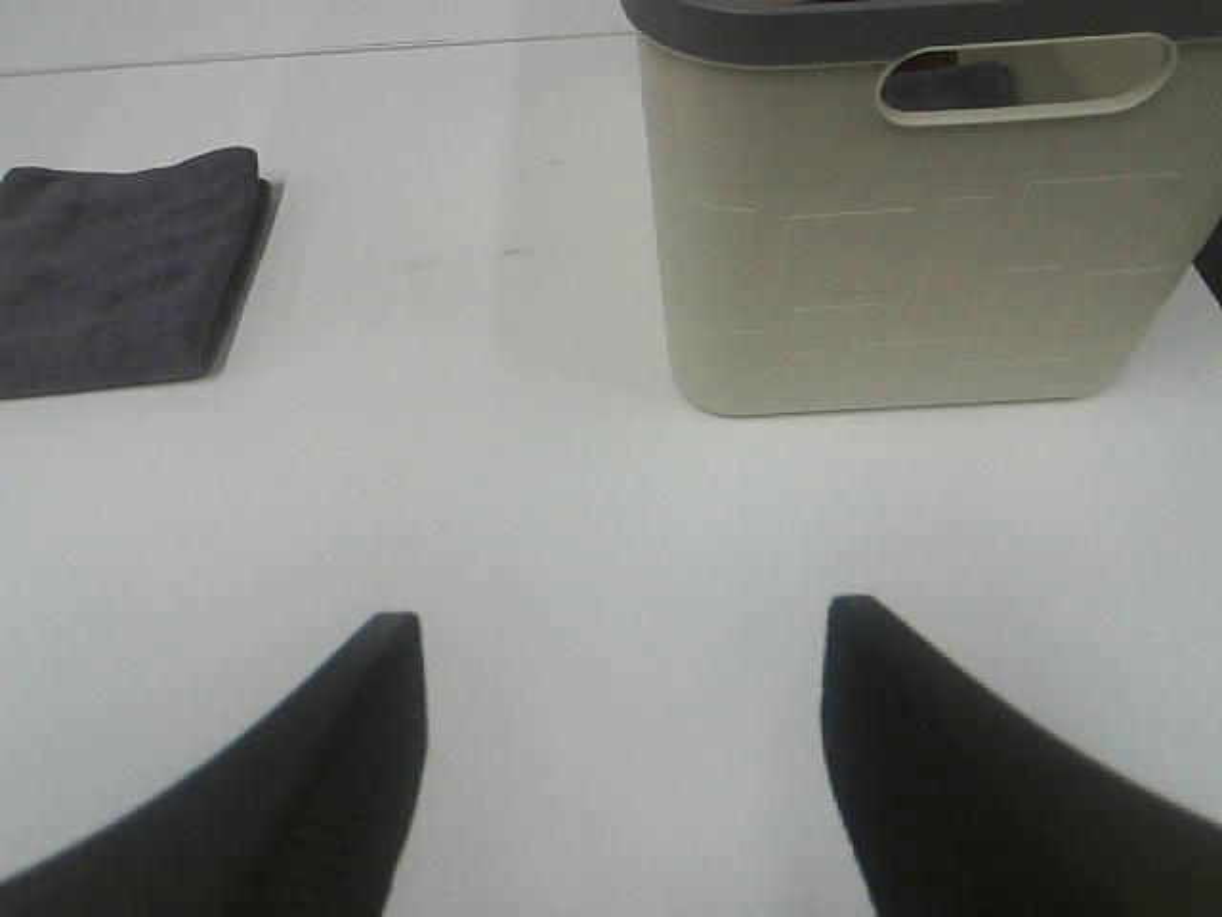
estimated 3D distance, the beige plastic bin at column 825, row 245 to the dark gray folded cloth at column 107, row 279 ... 37.8 cm
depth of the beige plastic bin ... 36.4 cm
